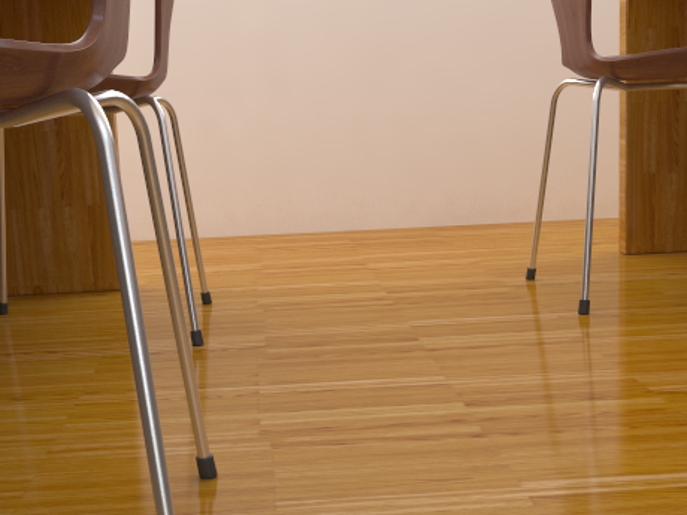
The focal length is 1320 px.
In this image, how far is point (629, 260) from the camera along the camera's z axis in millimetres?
2713

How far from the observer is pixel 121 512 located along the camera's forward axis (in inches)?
45.5

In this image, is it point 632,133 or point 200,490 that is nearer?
point 200,490

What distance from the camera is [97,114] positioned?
867mm

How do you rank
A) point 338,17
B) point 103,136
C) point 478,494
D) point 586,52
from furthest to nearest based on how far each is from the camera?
point 338,17 > point 586,52 > point 478,494 > point 103,136

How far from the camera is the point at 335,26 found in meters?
3.49

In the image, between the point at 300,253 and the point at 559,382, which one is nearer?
the point at 559,382

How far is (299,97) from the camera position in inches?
138

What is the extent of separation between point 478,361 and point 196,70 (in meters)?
1.92

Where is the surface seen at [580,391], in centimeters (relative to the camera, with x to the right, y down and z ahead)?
(28, 16, 156)

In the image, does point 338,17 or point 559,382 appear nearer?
point 559,382

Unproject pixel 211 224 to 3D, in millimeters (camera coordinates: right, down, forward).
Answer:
(-351, -86, 3531)

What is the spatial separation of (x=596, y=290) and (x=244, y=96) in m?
1.44

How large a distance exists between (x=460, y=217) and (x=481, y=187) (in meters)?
0.10

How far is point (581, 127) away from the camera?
3.57m

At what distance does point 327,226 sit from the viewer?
3.55 meters

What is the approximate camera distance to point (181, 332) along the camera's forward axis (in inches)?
47.7

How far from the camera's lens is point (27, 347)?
2003 millimetres

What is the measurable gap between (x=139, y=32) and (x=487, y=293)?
150 cm

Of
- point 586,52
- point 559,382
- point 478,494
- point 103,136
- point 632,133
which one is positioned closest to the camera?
point 103,136

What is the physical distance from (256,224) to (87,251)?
1.01 metres

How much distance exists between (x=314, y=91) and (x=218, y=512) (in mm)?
2452

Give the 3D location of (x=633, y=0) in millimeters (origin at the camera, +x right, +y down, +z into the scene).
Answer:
(587, -516, 2741)
